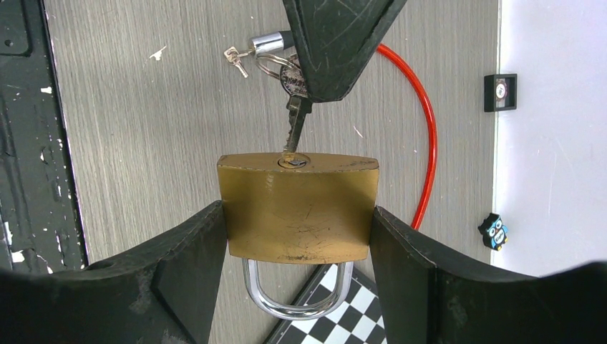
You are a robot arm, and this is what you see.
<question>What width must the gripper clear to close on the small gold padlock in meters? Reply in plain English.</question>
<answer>The width of the small gold padlock is 0.065 m.</answer>
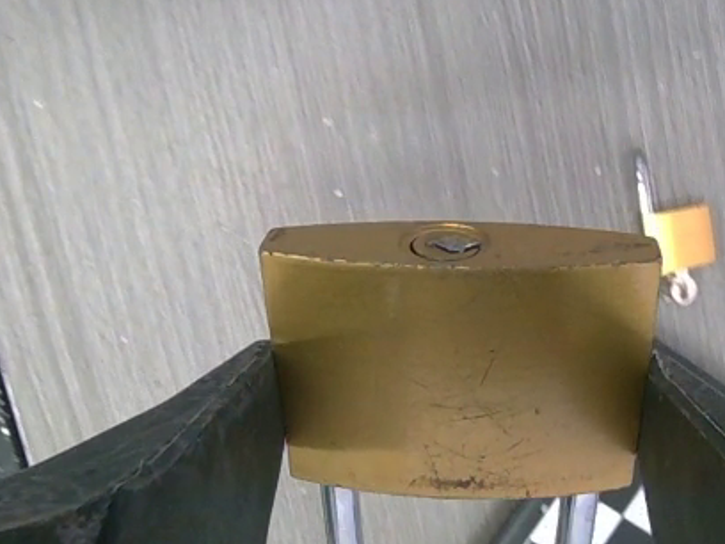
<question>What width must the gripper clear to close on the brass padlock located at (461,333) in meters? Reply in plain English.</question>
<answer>The width of the brass padlock located at (461,333) is 0.064 m.</answer>
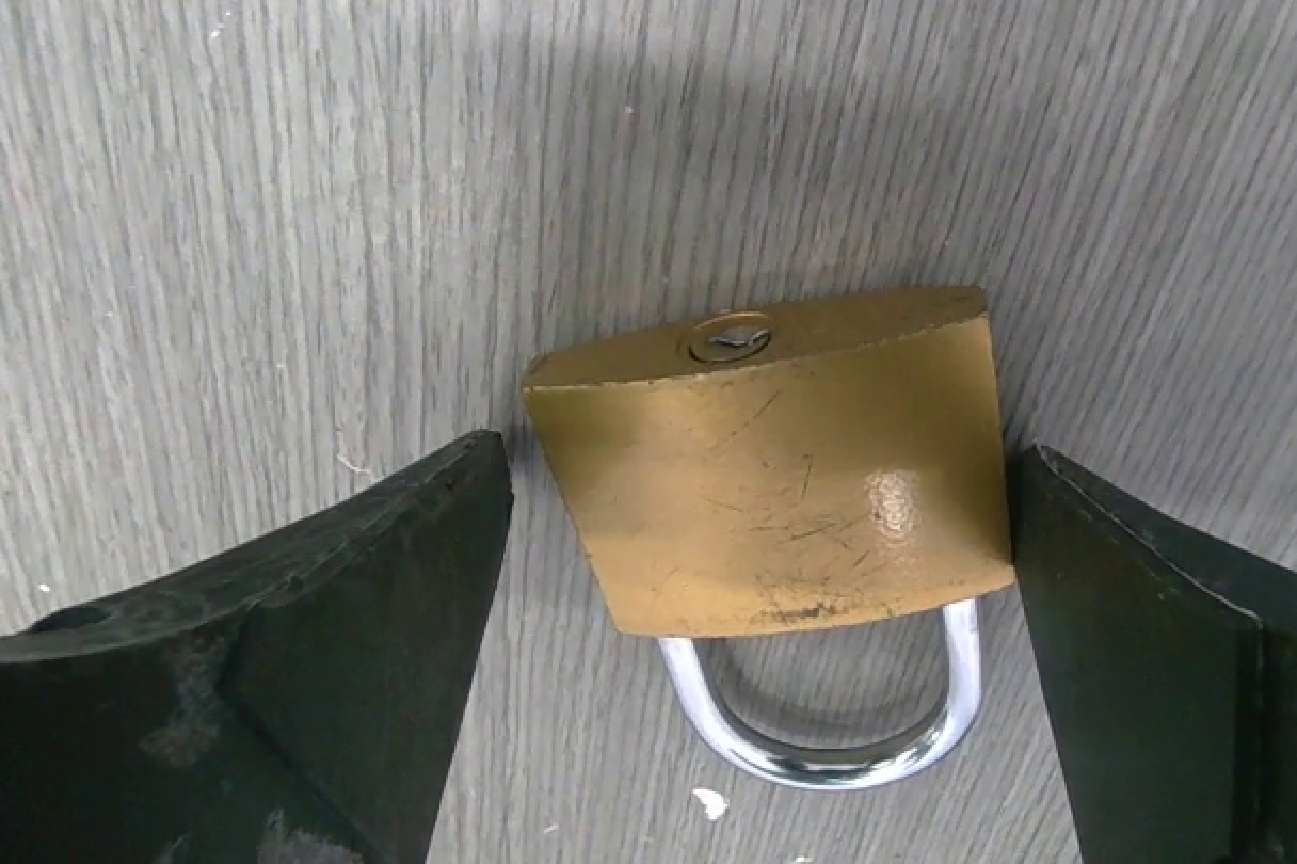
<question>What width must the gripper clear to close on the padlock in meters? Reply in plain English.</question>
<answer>The width of the padlock is 0.063 m.</answer>
